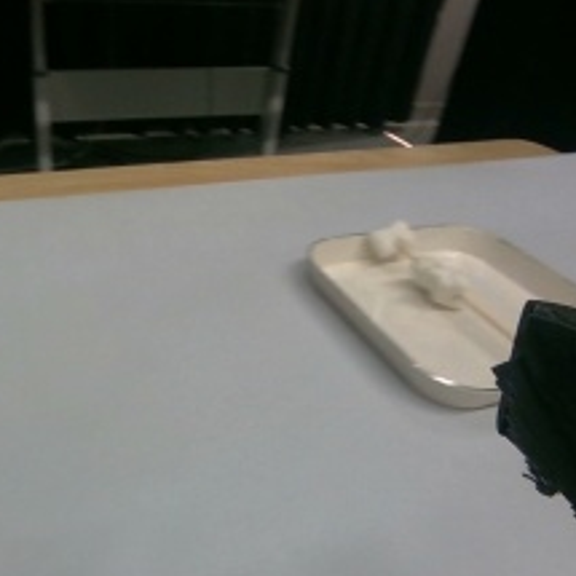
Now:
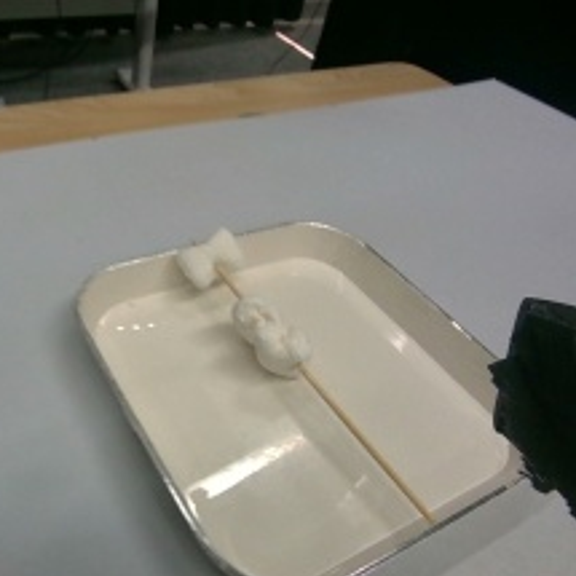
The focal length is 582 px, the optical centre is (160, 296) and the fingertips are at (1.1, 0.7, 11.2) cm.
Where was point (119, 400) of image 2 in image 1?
[345, 310]
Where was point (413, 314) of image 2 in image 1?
[545, 285]
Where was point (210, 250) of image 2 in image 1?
[392, 231]
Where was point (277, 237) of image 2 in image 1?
[435, 234]
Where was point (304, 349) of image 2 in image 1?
[465, 283]
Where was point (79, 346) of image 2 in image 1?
[306, 286]
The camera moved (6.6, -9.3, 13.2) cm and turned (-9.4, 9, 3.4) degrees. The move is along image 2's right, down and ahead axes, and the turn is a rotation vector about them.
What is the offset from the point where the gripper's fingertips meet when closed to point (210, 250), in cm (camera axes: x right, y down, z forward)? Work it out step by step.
Match in image 1: (392, 231)
Lens distortion: small
Without the rotation = (392, 231) rotated by (9.4, -9, -3.4) degrees = (290, 126)
Parallax in y = 126 - 250 = -124 px
Pixels from centre = 126 - 296 = -170 px
Depth = (focal length * move down - pixels from centre * move ahead) / parallax = (582 * (-9.3) - (-170) * 13.2) / (-124) = (-5412.6 - (-2244)) / (-124) = -3168.6 / (-124) = 25.6 cm
Right of the camera = (x - centre x) * depth / focal length = (210 - 160) * 25.6 / 582 = 2.2 cm
Down from the camera = (y - centre y) * depth / focal length = (250 - 296) * 25.6 / 582 = -2.0 cm
From the fingertips = (right, down, depth) - fingertips = (2.2, -2.0, 25.6) - (1.1, 0.7, 11.2) = (1.1, -2.7, 14.4) cm
Between the fingers? no
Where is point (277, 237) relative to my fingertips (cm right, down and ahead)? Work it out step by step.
Match in image 1: (435, 234)
Lens distortion: small
Without the rotation = (435, 234) rotated by (9.4, -9, -3.4) degrees = (330, 128)
Parallax in y = 128 - 237 = -109 px
Pixels from centre = 128 - 296 = -168 px
Depth = (focal length * move down - pixels from centre * move ahead) / parallax = (582 * (-9.3) - (-168) * 13.2) / (-109) = (-5412.6 - (-2217.6)) / (-109) = -3195 / (-109) = 29.3 cm
Right of the camera = (x - centre x) * depth / focal length = (277 - 160) * 29.3 / 582 = 5.9 cm
Down from the camera = (y - centre y) * depth / focal length = (237 - 296) * 29.3 / 582 = -3.0 cm
From the fingertips = (right, down, depth) - fingertips = (5.9, -3.0, 29.3) - (1.1, 0.7, 11.2) = (4.8, -3.7, 18.1) cm
Between the fingers? no
